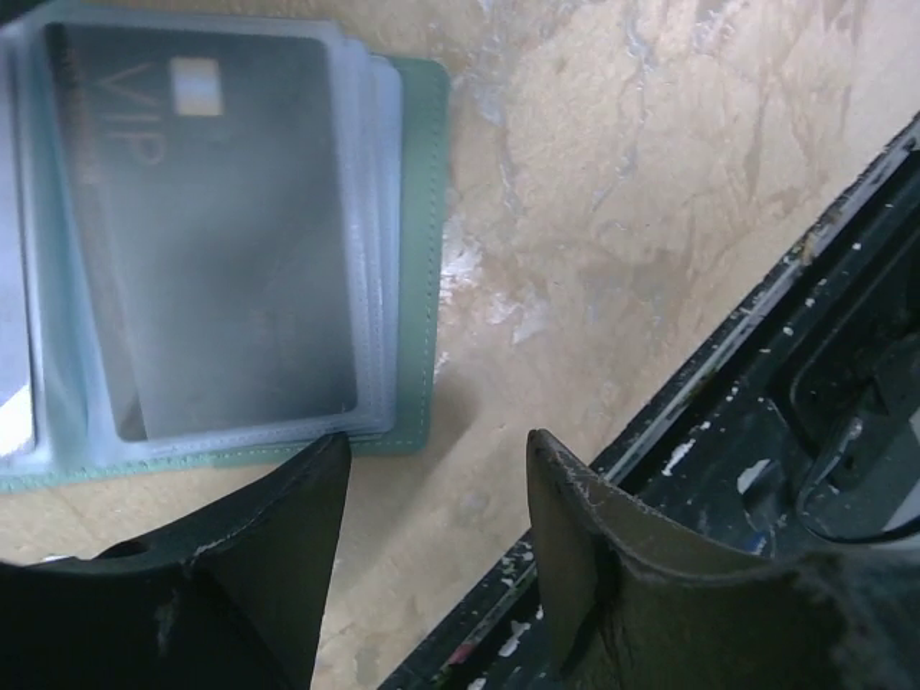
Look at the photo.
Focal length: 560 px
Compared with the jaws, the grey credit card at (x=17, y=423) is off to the left.
